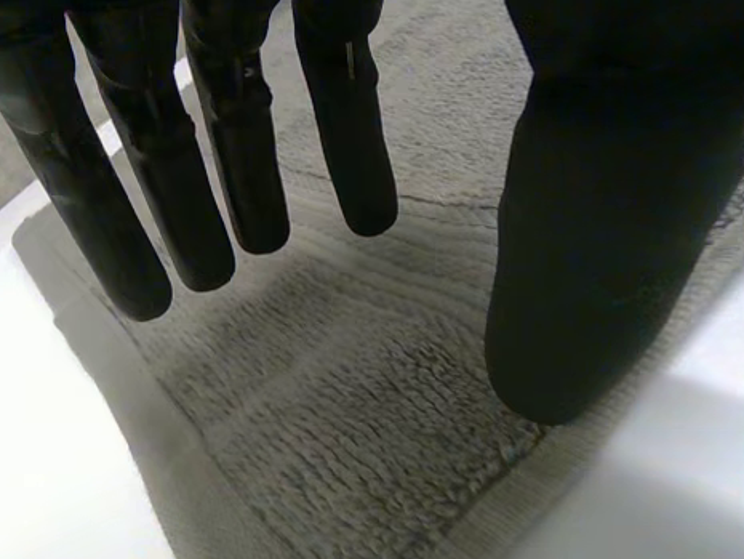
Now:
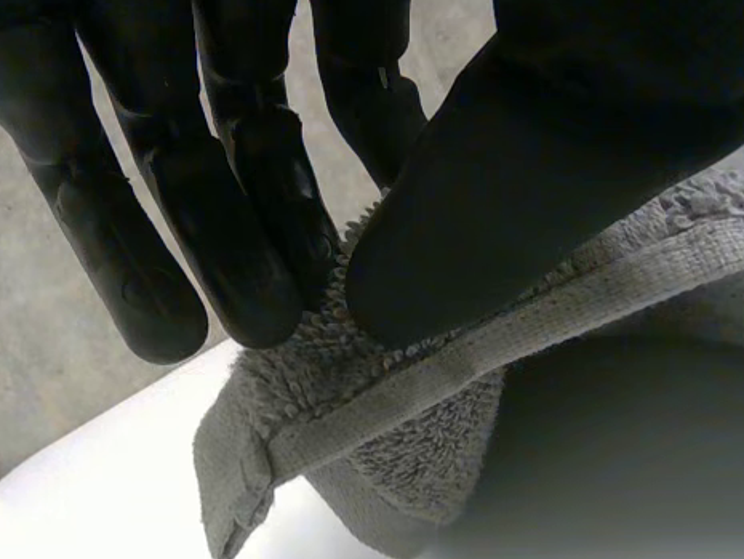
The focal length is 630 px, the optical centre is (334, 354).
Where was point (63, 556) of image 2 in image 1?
out of view
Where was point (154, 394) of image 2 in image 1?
out of view
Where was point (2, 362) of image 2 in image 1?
out of view
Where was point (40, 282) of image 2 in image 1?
out of view
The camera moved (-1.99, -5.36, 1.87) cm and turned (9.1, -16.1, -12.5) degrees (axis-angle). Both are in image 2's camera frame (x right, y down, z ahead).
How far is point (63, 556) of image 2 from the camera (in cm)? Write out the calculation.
Same point in image 1: out of view, so can't triangulate
Estimated depth ≈ 35.9 cm
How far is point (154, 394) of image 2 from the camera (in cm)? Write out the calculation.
Same point in image 1: out of view, so can't triangulate
Estimated depth ≈ 57.1 cm
